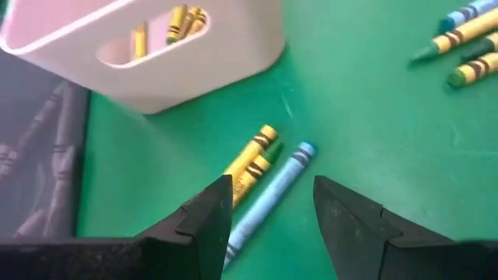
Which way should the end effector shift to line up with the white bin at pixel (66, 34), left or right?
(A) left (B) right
(A) left

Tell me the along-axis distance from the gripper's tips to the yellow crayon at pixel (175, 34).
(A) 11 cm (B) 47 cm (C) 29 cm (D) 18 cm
(A) 11 cm

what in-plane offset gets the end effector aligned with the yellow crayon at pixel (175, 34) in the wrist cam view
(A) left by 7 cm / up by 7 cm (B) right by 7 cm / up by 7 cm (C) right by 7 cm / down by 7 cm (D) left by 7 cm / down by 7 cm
(A) left by 7 cm / up by 7 cm

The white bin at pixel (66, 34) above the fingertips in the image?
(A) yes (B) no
(A) yes

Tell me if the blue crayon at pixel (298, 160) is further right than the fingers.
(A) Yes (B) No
(A) Yes

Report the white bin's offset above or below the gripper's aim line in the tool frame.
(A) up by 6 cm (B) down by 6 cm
(A) up by 6 cm

